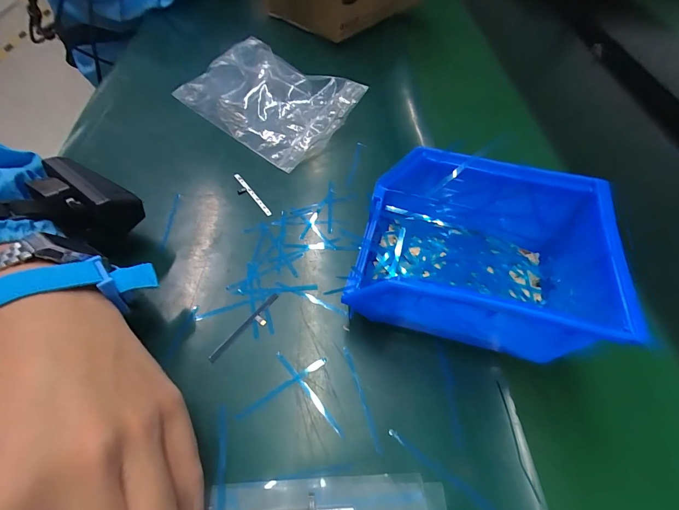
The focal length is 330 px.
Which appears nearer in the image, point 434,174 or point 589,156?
point 434,174

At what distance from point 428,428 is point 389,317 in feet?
0.221

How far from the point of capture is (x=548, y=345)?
184 mm

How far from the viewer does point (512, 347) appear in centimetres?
20.1

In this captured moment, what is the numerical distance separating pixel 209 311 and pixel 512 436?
0.204 meters

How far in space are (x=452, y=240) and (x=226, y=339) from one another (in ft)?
0.574

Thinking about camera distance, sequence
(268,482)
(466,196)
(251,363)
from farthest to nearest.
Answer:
(466,196) → (251,363) → (268,482)

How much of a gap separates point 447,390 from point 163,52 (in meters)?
0.667

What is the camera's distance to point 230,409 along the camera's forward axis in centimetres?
19.4

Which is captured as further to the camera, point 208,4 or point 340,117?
point 208,4

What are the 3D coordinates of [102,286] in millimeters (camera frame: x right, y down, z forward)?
(-128, 17, 177)

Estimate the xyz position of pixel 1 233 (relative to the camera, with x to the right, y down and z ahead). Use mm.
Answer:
(-193, -12, 188)

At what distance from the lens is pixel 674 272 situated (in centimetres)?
84.7

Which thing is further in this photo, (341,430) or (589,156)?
(589,156)

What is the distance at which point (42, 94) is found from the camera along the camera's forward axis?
1163mm

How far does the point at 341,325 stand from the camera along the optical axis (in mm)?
225

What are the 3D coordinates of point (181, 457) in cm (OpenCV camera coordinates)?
(-7.4, 9.4, 15.3)

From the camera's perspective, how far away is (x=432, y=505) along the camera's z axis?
0.170 m

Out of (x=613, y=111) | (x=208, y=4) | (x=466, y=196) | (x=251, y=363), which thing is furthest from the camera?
(x=613, y=111)

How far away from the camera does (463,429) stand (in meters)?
0.190

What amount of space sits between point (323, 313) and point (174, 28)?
578 millimetres

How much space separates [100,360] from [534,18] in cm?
119.2

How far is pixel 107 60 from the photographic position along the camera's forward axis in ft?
1.928
